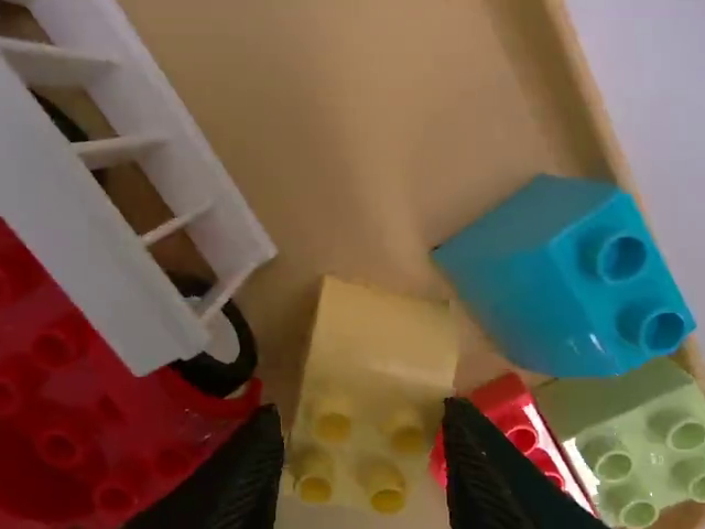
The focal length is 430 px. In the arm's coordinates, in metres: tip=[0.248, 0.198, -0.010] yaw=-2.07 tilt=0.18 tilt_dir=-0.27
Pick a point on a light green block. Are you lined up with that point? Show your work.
Light green block: pixel (633, 431)
Going straight down, the gripper lands at: (364, 424)
Error right in the image ≈ 0.061 m
Error up in the image ≈ -0.004 m
Image right, in the arm's axes = (cos(yaw), sin(yaw)) = (cos(-2.07), sin(-2.07)) = (-0.479, -0.878)
Image up, in the arm's axes = (-sin(yaw), cos(yaw)) = (0.878, -0.479)
Move = error right · image right + error up · image up = 0.061 · (-0.479, -0.878) + (-0.004) · (0.878, -0.479) = (-0.033, -0.052) m
Target = tip + move = (0.248, 0.198) + (-0.033, -0.052) = (0.215, 0.146) m
Length of the move = √((-0.033)² + (-0.052)²) = 0.062 m
Lined up (within 0.02 m)? 0.062 ≥ 0.02, so no
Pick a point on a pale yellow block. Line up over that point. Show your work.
Pale yellow block: pixel (380, 343)
Going straight down, the gripper lands at: (364, 424)
Error right in the image ≈ 0.003 m
Error up in the image ≈ 0.020 m
Image right, in the arm's axes = (cos(yaw), sin(yaw)) = (cos(-2.07), sin(-2.07)) = (-0.479, -0.878)
Image up, in the arm's axes = (-sin(yaw), cos(yaw)) = (0.878, -0.479)
Move = error right · image right + error up · image up = 0.003 · (-0.479, -0.878) + 0.020 · (0.878, -0.479) = (0.016, -0.012) m
Target = tip + move = (0.248, 0.198) + (0.016, -0.012) = (0.264, 0.186) m
Length of the move = √(0.016² + (-0.012)²) = 0.02000 m
Already lined up (within 0.02 m)? 0.02000 ≥ 0.02, so no
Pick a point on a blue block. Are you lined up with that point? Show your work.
Blue block: pixel (551, 277)
Going straight down, the gripper lands at: (364, 424)
Error right in the image ≈ 0.034 m
Error up in the image ≈ 0.037 m
Image right, in the arm's axes = (cos(yaw), sin(yaw)) = (cos(-2.07), sin(-2.07)) = (-0.479, -0.878)
Image up, in the arm's axes = (-sin(yaw), cos(yaw)) = (0.878, -0.479)
Move = error right · image right + error up · image up = 0.034 · (-0.479, -0.878) + 0.037 · (0.878, -0.479) = (0.016, -0.048) m
Target = tip + move = (0.248, 0.198) + (0.016, -0.048) = (0.264, 0.150) m
Length of the move = √(0.016² + (-0.048)²) = 0.051 m
Lined up (within 0.02 m)? 0.051 ≥ 0.02, so no
